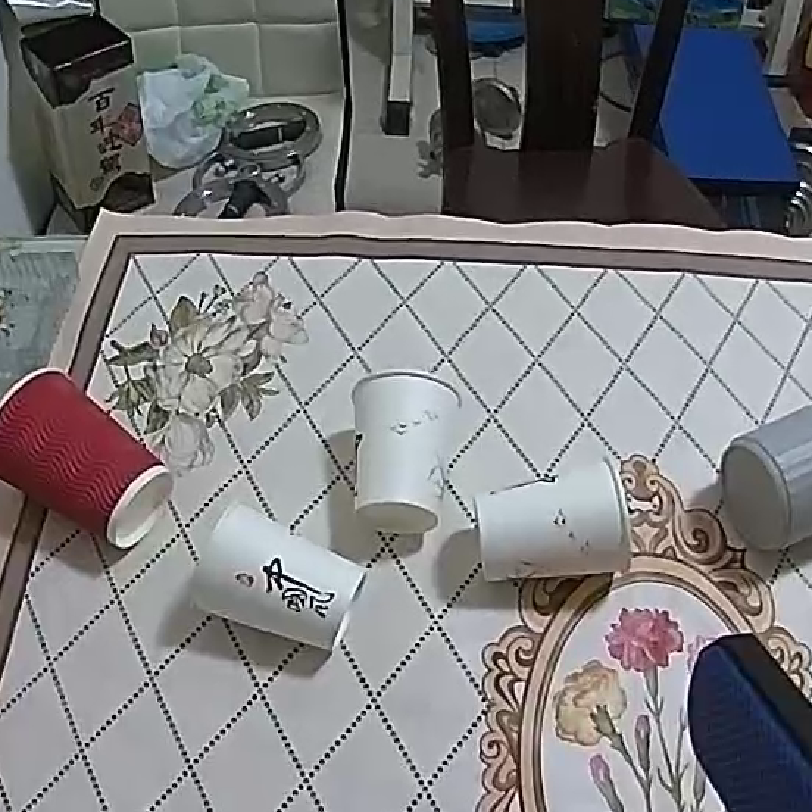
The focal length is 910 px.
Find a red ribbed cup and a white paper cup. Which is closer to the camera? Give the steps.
Red ribbed cup: pixel (56, 443), depth ≈ 55.7 cm
White paper cup: pixel (261, 575), depth ≈ 50.3 cm
Comparison: 50.3 < 55.7
Closer to the camera: white paper cup
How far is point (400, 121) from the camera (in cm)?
204.9
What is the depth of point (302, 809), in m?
0.472
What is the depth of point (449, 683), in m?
0.513
